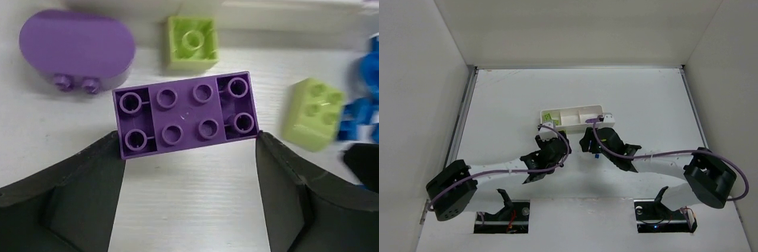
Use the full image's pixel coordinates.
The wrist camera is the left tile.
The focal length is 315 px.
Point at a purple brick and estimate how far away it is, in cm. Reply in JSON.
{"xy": [186, 113], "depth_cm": 14.0}
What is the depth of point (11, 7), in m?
0.20
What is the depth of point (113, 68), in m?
0.18
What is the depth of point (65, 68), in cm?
17.5
